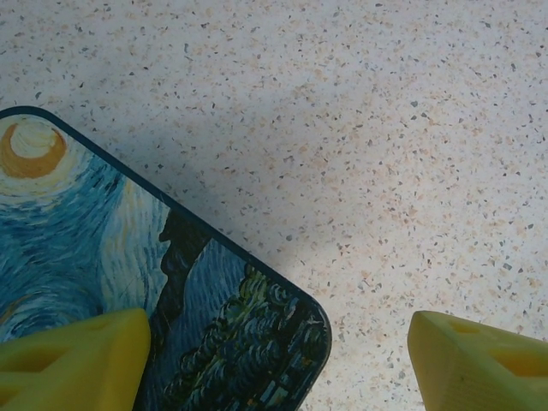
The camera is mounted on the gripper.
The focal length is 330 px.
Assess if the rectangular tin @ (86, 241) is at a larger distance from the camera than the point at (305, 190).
no
